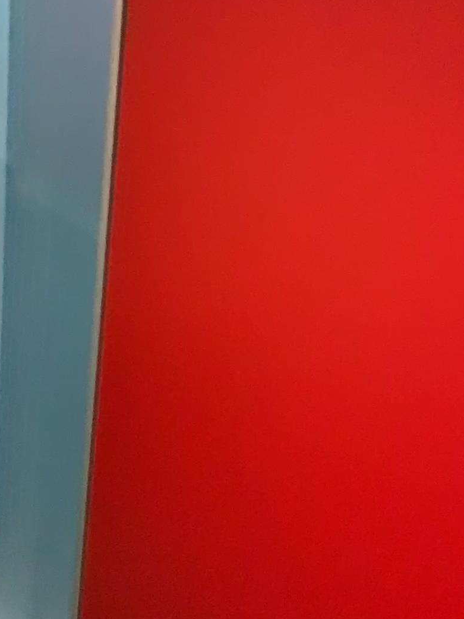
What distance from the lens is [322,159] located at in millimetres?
813

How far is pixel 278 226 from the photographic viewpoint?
88cm

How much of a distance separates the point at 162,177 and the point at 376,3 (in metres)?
0.34

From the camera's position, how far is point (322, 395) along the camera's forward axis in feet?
2.85

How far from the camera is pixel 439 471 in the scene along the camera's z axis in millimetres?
773

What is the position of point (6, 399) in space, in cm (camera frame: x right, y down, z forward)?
(-40, 16, 169)

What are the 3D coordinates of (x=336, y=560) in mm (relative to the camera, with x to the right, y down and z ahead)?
(96, 231, 896)

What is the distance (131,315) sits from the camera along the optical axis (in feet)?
3.62

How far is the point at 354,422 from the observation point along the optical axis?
0.84 metres

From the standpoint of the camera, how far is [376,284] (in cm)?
79

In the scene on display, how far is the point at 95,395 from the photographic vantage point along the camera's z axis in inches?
47.0

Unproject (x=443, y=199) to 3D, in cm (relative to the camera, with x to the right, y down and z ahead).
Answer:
(16, -8, 72)

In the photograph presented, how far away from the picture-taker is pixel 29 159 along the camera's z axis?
149 cm
